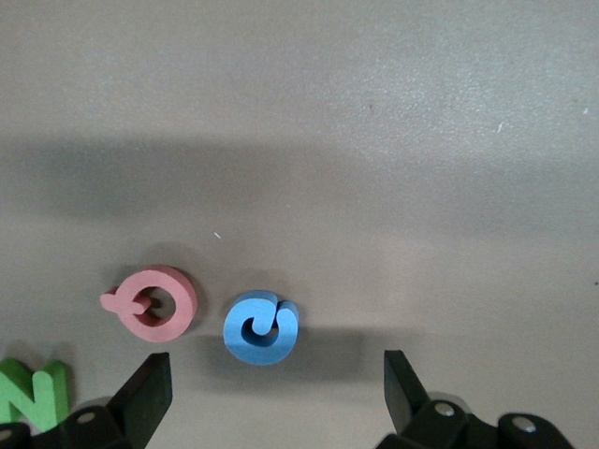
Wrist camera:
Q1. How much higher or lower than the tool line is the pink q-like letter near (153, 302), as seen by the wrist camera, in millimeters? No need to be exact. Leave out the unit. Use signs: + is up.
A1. +27

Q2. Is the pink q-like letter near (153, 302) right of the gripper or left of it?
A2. left

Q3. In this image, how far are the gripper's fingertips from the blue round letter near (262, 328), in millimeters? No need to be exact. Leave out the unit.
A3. 23

